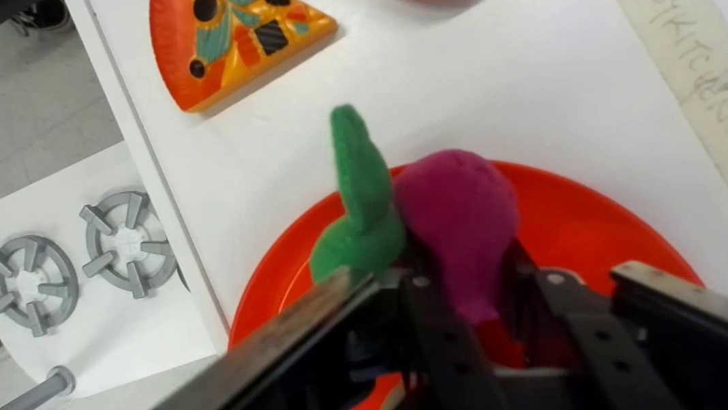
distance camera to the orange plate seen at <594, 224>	168 millimeters
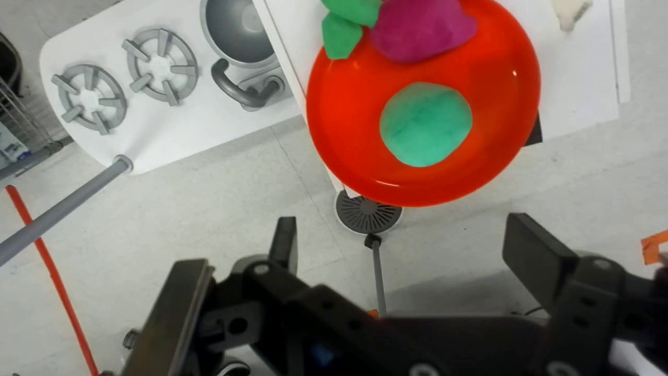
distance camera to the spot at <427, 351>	75 millimeters
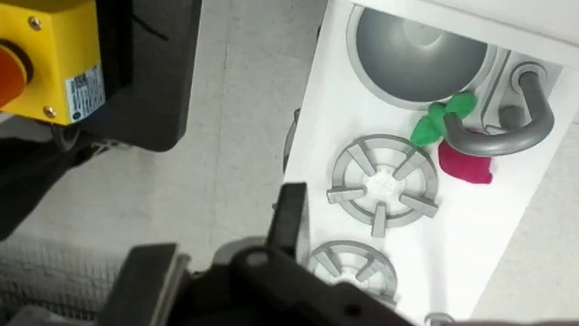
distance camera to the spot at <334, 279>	797 millimeters
